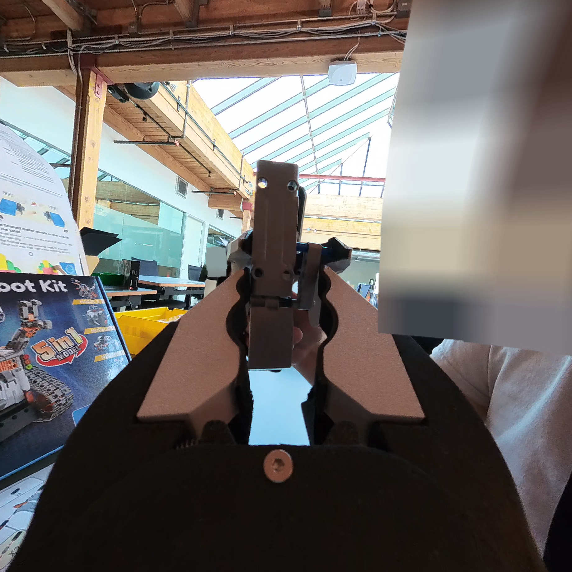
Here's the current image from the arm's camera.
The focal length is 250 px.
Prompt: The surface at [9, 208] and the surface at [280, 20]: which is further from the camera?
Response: the surface at [280, 20]

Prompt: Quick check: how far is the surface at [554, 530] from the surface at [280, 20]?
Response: roughly 3.19 metres

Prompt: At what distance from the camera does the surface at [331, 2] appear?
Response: roughly 2.16 metres

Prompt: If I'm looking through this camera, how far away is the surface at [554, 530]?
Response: roughly 0.18 metres

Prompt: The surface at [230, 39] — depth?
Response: roughly 2.33 metres

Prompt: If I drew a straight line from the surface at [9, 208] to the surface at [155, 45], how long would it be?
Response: roughly 3.11 metres

